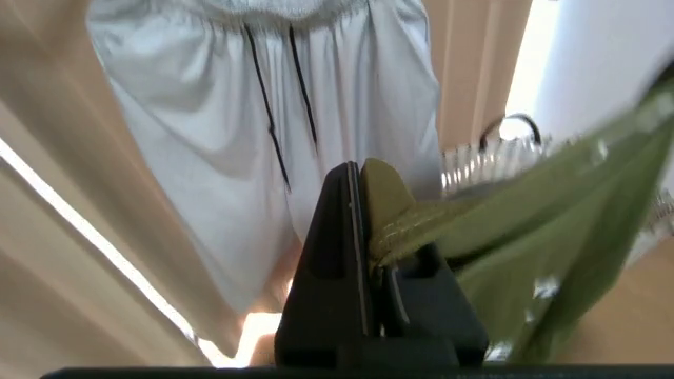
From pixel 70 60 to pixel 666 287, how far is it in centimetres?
146.2

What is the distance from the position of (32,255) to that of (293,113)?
1.549 feet

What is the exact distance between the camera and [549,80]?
1141mm

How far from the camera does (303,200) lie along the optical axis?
0.456 metres

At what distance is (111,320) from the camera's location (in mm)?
651

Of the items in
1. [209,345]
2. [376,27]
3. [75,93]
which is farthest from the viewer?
[209,345]

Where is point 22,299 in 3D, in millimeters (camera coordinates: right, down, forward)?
(-495, 177, 543)

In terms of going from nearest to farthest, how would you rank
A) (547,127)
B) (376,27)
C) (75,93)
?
(376,27) < (75,93) < (547,127)

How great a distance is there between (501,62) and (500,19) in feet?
0.497

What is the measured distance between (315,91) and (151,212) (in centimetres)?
42.5

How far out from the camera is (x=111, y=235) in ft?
1.872

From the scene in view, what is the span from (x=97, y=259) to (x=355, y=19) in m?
0.568

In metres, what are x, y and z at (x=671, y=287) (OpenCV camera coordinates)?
(0.961, 0.283, 0.972)

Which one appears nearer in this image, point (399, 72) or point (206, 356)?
point (399, 72)

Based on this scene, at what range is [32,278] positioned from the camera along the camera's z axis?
20.95 inches

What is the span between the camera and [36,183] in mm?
469

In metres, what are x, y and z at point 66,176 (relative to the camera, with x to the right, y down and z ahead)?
(-0.384, -0.018, 0.490)

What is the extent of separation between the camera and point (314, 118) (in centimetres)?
36.4

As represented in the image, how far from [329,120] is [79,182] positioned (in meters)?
0.404

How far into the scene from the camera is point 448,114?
97.2cm

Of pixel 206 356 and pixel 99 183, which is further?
pixel 206 356

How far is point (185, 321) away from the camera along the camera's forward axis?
30.71 inches

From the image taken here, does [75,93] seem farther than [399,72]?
Yes
